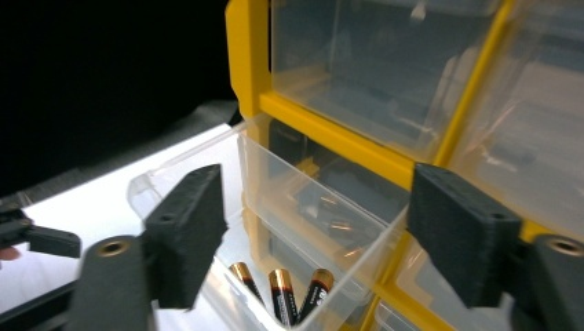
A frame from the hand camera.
- How do the spot at 261,276 and the spot at 543,58 compare, which is closer to the camera?
- the spot at 543,58
- the depth at the spot at 555,19?
- 0.096 meters
- Point to the open drawer.
- 233,239
